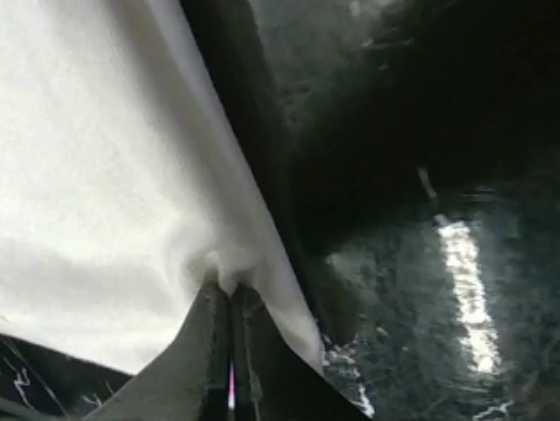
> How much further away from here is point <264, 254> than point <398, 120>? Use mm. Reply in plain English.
Estimated 33 millimetres.
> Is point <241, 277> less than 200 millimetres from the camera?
Yes.
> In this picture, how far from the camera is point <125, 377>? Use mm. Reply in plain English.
Roughly 230 millimetres.
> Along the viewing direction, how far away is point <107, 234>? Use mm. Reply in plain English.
The camera is 157 millimetres from point <107, 234>.
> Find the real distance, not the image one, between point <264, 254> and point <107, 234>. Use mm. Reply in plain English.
I'd say 39 millimetres.
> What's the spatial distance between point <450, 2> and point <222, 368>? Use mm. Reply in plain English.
Somewhere around 59 millimetres.
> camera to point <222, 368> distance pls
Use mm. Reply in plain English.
About 101 millimetres from the camera.
